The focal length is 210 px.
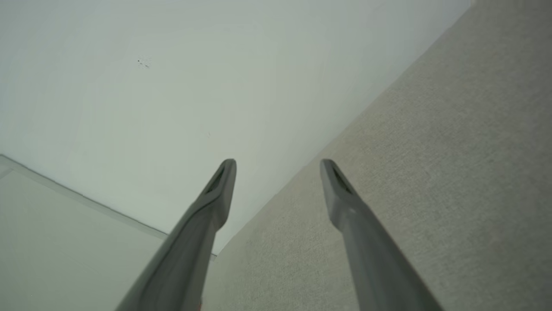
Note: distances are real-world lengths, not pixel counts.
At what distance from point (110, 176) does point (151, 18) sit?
2.213 ft

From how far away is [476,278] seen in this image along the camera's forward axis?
0.141 m

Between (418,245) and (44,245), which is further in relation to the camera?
(44,245)

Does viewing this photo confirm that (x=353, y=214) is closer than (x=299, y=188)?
Yes

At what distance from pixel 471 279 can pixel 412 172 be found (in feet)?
0.373

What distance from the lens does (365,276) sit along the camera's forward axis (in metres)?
0.060

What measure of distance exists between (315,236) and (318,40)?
45.6cm

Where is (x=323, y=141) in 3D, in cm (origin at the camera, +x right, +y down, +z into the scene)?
(15.0, -3.5, 66.2)

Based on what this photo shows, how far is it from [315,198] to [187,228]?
320 mm

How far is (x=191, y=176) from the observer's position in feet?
2.663

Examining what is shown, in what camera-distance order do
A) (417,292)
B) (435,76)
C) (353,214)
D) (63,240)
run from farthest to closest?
1. (63,240)
2. (435,76)
3. (353,214)
4. (417,292)

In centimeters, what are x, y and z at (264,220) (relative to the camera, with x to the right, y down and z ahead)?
(-2.8, 16.8, 52.1)

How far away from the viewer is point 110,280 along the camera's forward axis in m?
0.820

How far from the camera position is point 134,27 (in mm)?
552

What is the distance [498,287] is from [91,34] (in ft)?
2.988

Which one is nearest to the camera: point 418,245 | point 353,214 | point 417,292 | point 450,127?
point 417,292

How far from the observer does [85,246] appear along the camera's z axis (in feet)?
2.835

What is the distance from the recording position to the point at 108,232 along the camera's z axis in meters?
0.939

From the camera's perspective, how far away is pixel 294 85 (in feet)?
1.920

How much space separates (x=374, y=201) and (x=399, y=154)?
0.220 feet

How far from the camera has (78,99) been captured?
0.686m

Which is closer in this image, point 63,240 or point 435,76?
point 435,76

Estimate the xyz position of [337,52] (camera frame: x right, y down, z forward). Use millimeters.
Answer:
(156, -255, 530)
